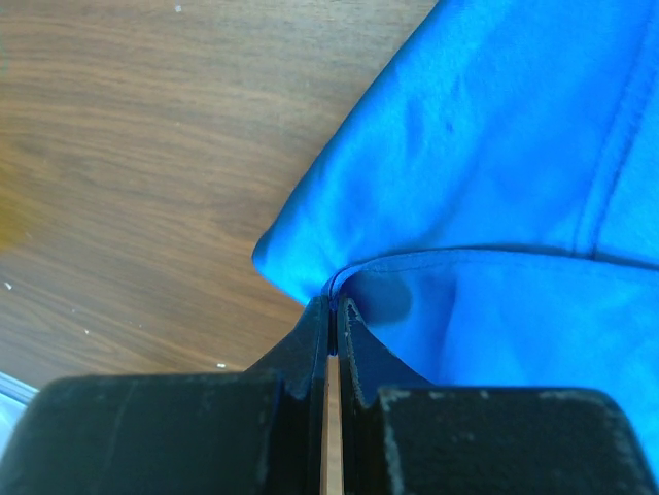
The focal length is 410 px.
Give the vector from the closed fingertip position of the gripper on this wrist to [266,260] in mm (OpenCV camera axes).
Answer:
(-28, -15, 15)

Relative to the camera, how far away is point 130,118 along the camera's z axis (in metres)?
0.193

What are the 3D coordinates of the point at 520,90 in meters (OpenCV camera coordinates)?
(0.052, -0.047, 0.114)

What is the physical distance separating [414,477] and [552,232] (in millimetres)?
133

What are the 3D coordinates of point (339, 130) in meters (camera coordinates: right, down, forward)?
(0.001, -0.041, 0.136)

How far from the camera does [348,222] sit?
0.147m

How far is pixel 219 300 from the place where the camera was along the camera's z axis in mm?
253

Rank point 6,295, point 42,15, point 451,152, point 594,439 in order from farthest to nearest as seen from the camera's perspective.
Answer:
point 6,295
point 42,15
point 451,152
point 594,439

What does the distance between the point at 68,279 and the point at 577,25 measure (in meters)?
0.355

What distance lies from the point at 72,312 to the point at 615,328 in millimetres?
389

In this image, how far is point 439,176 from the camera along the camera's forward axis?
0.437 feet

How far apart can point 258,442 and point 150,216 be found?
22.4 cm

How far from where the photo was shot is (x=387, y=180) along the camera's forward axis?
0.137 m

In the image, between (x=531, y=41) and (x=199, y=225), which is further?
(x=199, y=225)

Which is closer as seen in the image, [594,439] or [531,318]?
[594,439]

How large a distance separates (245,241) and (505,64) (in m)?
0.147

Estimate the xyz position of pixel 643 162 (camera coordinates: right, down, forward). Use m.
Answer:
(0.092, -0.028, 0.120)

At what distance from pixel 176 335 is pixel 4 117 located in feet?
0.562

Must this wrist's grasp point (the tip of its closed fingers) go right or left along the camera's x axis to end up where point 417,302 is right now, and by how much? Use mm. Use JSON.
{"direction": "right", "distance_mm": 33}

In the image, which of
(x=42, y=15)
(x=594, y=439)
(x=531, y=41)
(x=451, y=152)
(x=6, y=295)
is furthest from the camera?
(x=6, y=295)

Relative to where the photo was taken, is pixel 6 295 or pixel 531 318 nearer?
pixel 531 318

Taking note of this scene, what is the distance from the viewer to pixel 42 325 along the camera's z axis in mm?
392

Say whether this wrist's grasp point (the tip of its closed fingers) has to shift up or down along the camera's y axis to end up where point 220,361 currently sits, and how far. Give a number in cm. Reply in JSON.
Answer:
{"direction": "down", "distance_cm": 6.1}

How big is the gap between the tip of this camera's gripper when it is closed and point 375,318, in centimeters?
2.4

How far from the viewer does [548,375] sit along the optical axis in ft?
0.560

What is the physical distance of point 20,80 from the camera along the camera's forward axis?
0.676 feet

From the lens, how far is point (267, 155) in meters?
0.176
